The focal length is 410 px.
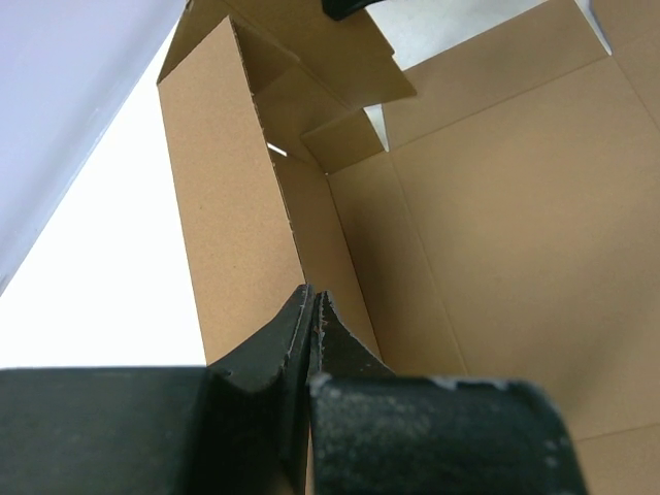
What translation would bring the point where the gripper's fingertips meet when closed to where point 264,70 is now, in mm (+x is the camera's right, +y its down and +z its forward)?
(-33, -126, 93)

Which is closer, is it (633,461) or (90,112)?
(633,461)

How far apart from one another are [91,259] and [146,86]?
0.216 metres

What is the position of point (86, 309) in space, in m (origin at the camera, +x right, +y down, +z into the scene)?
(-0.269, 0.064, 0.448)

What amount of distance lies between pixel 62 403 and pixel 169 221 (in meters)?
0.425

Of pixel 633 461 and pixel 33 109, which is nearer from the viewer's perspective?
pixel 633 461

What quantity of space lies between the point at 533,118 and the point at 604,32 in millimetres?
84

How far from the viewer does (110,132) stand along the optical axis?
0.490 m

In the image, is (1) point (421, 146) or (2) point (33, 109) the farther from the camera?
(2) point (33, 109)

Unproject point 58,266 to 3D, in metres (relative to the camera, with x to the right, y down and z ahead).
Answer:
(-0.321, 0.017, 0.477)

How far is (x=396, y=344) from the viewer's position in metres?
0.307

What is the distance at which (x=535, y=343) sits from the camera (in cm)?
27.0

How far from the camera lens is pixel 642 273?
0.254 m

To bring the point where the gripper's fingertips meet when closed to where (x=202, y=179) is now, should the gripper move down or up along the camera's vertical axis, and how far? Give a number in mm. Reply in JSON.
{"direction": "up", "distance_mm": 53}

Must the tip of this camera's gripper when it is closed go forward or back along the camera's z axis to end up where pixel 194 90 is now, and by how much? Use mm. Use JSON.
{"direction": "forward", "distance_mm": 64}

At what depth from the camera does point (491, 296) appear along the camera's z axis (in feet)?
0.949

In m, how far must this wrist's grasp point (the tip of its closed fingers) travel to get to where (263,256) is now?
0.035

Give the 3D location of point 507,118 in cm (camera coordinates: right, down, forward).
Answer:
(13.8, -10.3, 30.8)

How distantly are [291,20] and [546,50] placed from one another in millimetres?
209

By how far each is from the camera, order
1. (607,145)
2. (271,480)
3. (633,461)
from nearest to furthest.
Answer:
(271,480) < (633,461) < (607,145)

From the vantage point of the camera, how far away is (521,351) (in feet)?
0.896

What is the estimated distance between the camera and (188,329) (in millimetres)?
394

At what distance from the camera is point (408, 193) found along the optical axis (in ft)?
1.085

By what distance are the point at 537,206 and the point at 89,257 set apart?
1.507 feet

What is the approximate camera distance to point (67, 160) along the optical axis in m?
0.504

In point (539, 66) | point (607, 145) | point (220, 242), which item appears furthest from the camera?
point (539, 66)

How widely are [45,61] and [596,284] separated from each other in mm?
554
